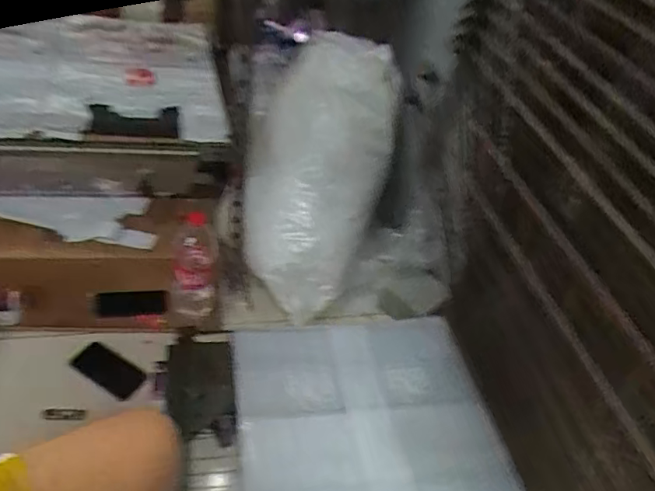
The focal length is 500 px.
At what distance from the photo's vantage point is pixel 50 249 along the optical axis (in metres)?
1.342

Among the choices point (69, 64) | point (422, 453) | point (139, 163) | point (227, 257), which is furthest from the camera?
point (139, 163)

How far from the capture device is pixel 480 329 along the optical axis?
3.564 ft

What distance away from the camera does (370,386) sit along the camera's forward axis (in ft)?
3.232

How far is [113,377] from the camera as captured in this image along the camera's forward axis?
1.086 m

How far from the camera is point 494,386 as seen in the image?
109.5cm

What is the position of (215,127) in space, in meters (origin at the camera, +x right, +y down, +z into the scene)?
(-0.258, -0.272, 1.143)

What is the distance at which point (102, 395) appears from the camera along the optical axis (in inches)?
41.68

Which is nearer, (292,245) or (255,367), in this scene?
(255,367)

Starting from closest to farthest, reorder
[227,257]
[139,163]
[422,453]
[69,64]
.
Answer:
1. [422,453]
2. [69,64]
3. [227,257]
4. [139,163]

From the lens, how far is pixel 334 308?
1.273 meters

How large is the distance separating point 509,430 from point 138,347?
0.855 meters

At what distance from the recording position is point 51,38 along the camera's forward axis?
1.102 metres

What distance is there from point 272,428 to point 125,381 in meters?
0.377

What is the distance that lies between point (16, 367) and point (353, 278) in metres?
0.803

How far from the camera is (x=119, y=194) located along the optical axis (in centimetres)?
142.5

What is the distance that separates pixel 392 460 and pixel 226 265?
0.631 meters

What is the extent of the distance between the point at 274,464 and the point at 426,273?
0.693m

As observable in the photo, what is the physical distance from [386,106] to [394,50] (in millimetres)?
345

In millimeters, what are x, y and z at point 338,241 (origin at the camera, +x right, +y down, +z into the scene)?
(27, -11, 1262)

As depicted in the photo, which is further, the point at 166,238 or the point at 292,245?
the point at 166,238

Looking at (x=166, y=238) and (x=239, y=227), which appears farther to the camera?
(x=166, y=238)

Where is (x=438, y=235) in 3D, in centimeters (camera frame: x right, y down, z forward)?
(30.1, -2.9, 135.5)
